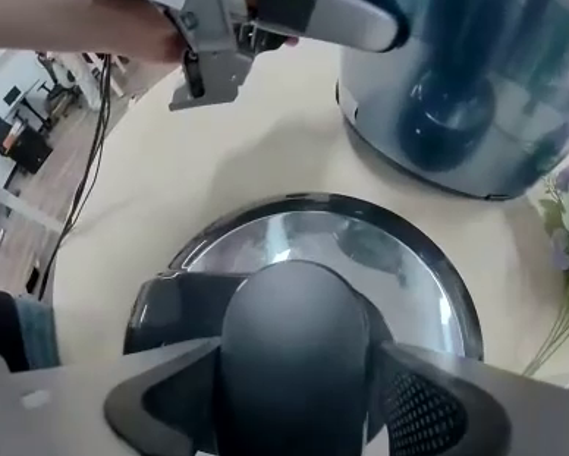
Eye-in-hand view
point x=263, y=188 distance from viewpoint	227 mm
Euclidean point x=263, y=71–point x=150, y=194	267 mm
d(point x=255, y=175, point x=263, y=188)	20 mm
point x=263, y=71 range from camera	331 mm
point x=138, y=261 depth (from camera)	218 mm
